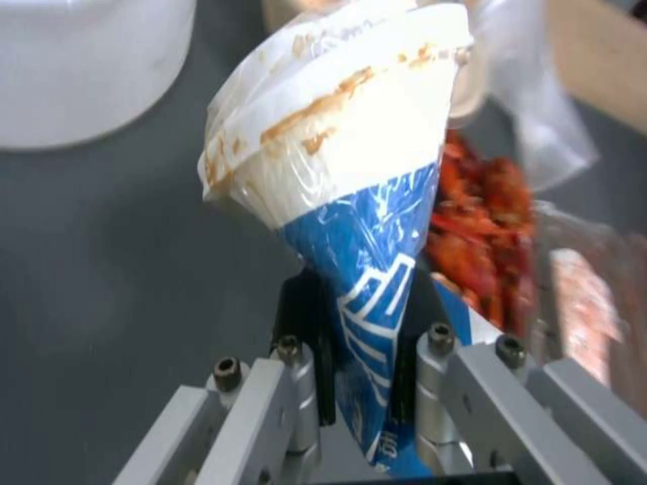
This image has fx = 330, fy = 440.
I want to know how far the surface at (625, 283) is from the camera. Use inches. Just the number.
11.6
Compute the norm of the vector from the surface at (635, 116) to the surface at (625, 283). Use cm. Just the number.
30.3
